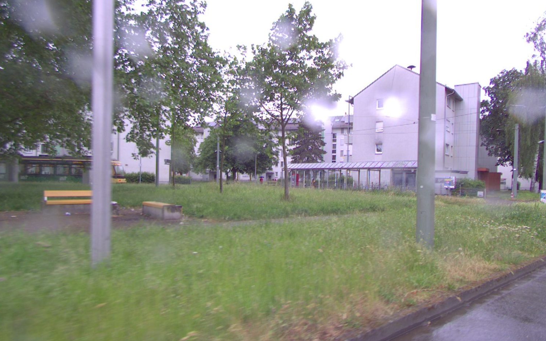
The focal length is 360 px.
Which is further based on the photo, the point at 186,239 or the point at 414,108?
the point at 414,108

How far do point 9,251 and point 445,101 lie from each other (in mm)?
42588

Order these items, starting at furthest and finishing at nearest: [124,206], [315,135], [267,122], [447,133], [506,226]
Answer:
[315,135]
[447,133]
[267,122]
[124,206]
[506,226]

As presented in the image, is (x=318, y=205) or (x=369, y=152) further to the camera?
(x=369, y=152)

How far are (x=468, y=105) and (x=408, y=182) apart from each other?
17.0 meters

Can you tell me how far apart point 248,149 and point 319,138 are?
34.3m

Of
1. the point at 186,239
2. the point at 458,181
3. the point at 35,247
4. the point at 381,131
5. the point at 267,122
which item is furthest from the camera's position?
the point at 381,131

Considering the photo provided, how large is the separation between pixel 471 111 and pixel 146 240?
4659 centimetres

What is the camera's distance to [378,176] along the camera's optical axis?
44076 mm

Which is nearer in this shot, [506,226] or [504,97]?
[506,226]

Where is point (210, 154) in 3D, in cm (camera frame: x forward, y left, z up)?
(5044, 867, 209)

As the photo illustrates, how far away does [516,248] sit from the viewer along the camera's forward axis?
23.4 ft

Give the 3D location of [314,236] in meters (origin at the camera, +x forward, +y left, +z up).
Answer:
(6.53, -0.76, -1.15)

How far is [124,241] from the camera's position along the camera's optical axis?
17.3ft

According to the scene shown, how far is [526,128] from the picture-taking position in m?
32.7

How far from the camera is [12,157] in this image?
18105 mm

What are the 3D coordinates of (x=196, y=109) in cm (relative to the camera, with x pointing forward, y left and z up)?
(1627, 338, 261)

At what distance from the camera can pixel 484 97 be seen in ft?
156

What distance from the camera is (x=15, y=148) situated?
61.4 feet

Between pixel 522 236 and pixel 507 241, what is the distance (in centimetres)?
77

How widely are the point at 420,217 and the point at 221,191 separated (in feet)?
56.8

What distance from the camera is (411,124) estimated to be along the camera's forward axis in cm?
4189

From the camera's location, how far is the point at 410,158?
4177 centimetres
